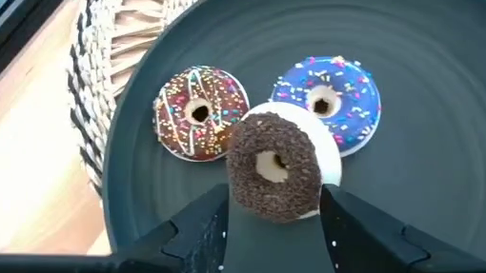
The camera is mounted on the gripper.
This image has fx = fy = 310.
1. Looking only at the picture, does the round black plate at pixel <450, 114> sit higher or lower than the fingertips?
higher
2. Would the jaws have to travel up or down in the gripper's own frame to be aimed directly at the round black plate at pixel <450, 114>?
up
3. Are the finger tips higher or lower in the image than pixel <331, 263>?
higher
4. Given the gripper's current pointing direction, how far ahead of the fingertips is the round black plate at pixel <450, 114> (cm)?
4.2 cm
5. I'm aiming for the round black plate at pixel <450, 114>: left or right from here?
right
